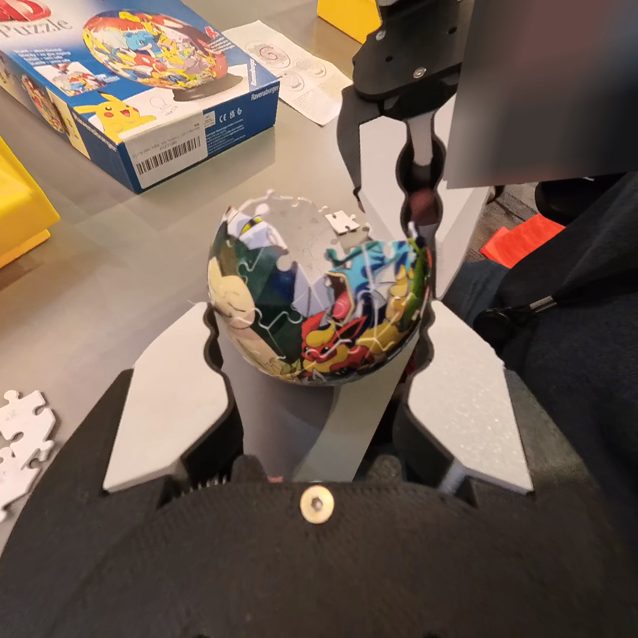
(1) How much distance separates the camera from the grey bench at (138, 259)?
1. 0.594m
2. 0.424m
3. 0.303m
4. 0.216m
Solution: 4
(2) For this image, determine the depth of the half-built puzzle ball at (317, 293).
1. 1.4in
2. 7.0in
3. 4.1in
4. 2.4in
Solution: 3
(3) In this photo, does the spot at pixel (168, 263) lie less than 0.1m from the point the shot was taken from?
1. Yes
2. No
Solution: 2
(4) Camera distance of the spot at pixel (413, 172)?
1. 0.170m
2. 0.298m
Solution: 1
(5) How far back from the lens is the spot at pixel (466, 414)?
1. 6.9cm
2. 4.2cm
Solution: 1
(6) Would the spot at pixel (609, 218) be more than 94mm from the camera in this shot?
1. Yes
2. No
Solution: 1
